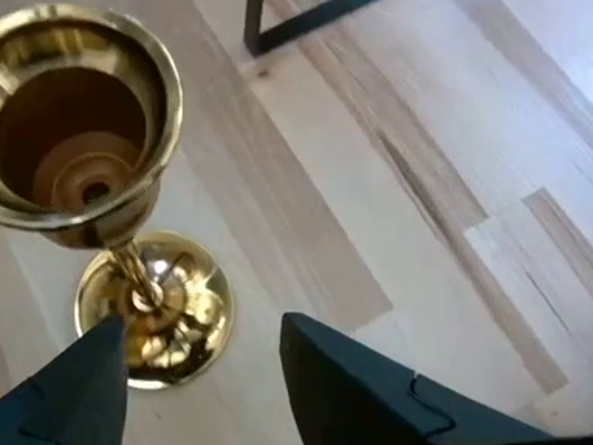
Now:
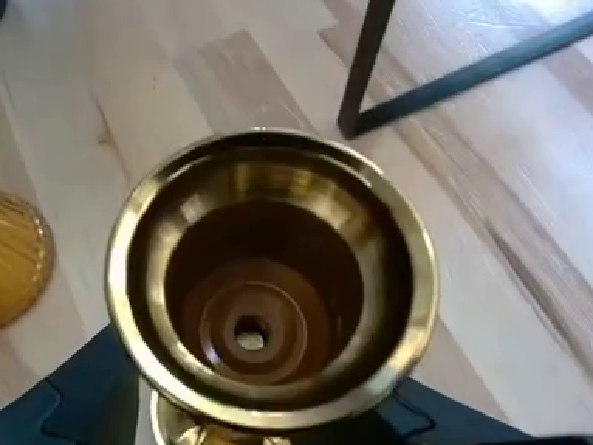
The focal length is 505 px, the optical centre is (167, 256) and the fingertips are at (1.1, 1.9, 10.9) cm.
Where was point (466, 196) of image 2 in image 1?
[362, 106]
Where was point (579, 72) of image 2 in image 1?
out of view
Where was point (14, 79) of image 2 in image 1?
out of view
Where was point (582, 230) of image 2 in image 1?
[461, 132]
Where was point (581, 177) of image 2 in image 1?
[461, 83]
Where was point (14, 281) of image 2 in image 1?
out of view
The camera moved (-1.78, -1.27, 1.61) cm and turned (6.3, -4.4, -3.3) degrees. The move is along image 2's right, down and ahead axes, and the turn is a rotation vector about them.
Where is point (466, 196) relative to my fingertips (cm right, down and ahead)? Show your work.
In image 1: (362, 106)
Lens distortion: small
With the camera's turn undone = (362, 106) rotated by (-6.3, 4.4, 3.3) degrees = (409, 173)
Parallax in x = 409 − 466 = -57 px
Pixels from centre = 409 − 167 = 242 px
Depth = (focal length × move right − pixels from centre × move ahead) / parallax = (505 × (-1.78) − 242 × 1.61) / (-57) = (-898.9 − 389.62) / (-57) = -1288.52 / (-57) = 22.6 cm
Right of the camera ≈ 13.6 cm
Down from the camera ≈ -2.7 cm
Offset = (right, down, depth) − fingertips = (13.6, -2.7, 22.6) − (1.1, 1.9, 10.9) = (12.5, -4.6, 11.7) cm
Between the fingers? no
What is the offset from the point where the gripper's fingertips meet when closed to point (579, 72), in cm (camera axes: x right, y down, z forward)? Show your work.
In image 1: out of view, so can't triangulate
Estimated depth ≈ 23.5 cm
Right of the camera ≈ 19.5 cm
Down from the camera ≈ -8.7 cm
Offset = (right, down, depth) − fingertips = (19.5, -8.7, 23.5) − (1.1, 1.9, 10.9) = (18.4, -10.6, 12.6) cm
Between the fingers? no
